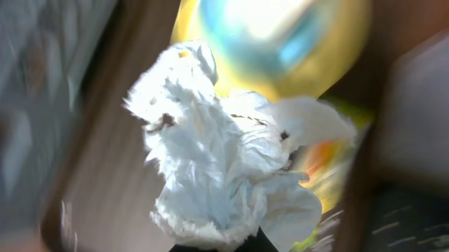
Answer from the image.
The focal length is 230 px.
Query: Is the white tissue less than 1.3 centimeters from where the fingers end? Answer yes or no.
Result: no
